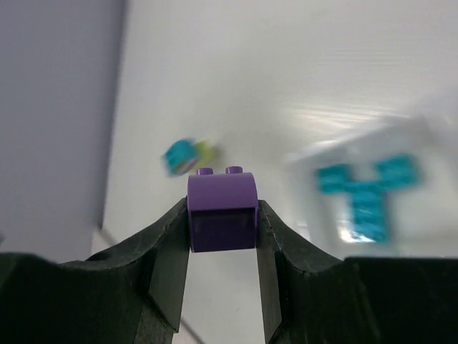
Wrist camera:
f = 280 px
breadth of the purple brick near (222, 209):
3.2 cm
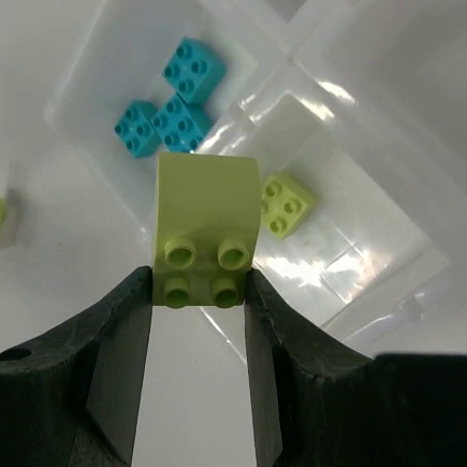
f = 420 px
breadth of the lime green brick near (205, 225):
2.9 cm
